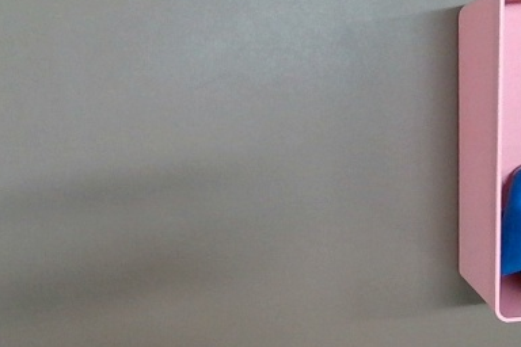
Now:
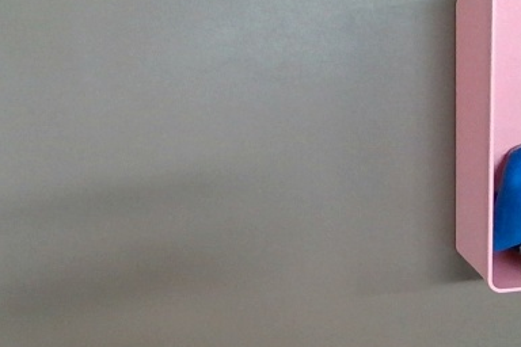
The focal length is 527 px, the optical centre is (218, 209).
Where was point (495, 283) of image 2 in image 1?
[502, 311]
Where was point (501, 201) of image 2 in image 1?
[507, 223]
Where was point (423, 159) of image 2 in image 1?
[425, 179]
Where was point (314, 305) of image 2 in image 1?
[310, 332]
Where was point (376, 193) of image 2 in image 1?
[375, 214]
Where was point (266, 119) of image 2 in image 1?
[259, 138]
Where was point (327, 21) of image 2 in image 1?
[323, 34]
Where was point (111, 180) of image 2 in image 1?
[96, 203]
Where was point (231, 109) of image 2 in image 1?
[222, 127]
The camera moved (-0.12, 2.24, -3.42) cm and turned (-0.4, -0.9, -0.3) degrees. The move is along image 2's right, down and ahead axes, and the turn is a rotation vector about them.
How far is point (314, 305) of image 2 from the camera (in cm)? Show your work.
Same point in image 1: (310, 332)
Lens distortion: small
With the camera's turn undone = (310, 332) rotated by (0.4, 0.9, 0.3) degrees = (318, 329)
Disparity in y = 329 − 305 = 24 px
Pixels from centre = 329 − 209 = 120 px
Depth = (focal length × move down − pixels from centre × move ahead) / disparity = (527 × 2.24 − 120 × (-3.42)) / 24 = (1180.48 − (-410.4)) / 24 = 1590.88 / 24 = 66.3 cm
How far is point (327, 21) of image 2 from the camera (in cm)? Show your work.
Same point in image 1: (323, 34)
Lens distortion: small
With the camera's turn undone = (323, 34) rotated by (0.4, 0.9, 0.3) degrees = (333, 30)
Disparity in y = 30 − 21 = 9 px, too small to triangulate
Depth ≈ 57.8 cm
